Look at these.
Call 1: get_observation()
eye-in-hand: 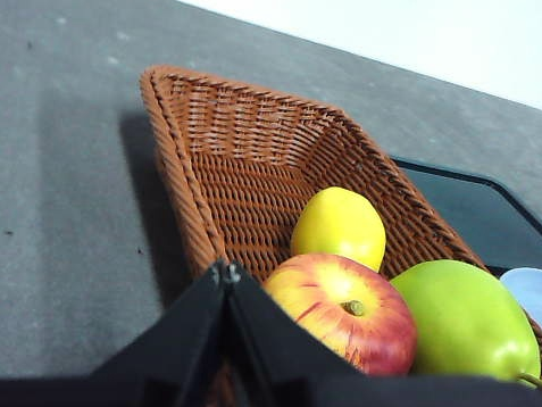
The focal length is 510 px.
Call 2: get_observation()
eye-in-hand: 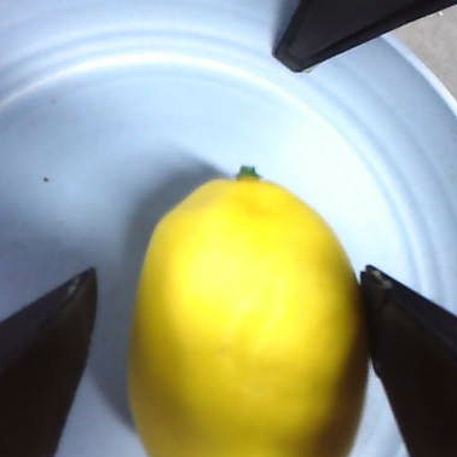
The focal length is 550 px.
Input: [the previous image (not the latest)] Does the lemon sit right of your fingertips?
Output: Yes.
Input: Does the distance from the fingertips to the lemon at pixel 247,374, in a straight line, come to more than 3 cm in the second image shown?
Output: No.
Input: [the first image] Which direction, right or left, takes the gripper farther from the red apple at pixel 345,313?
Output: Left.
